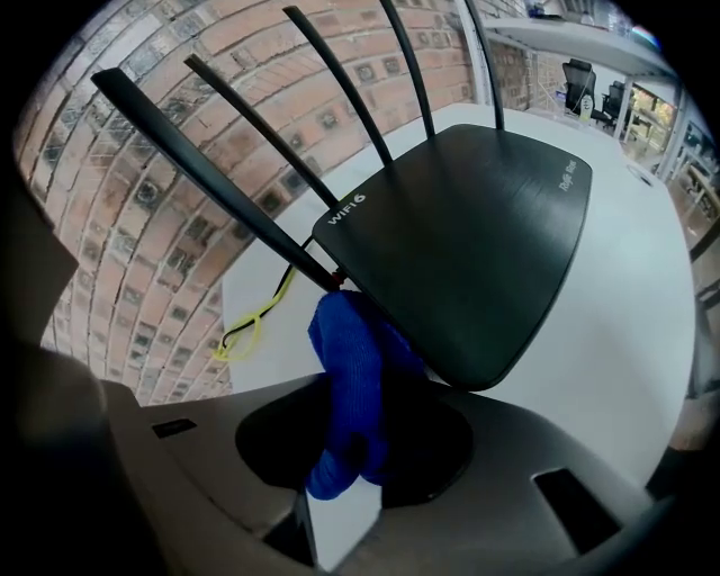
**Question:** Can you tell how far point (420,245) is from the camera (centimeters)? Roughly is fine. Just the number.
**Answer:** 10

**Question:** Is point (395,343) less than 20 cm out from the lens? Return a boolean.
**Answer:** true

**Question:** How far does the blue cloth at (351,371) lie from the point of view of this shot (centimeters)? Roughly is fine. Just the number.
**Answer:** 9

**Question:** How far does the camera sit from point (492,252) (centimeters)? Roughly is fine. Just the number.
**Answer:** 8

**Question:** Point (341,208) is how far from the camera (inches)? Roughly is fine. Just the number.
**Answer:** 6

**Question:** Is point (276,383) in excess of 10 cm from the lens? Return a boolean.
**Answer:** true

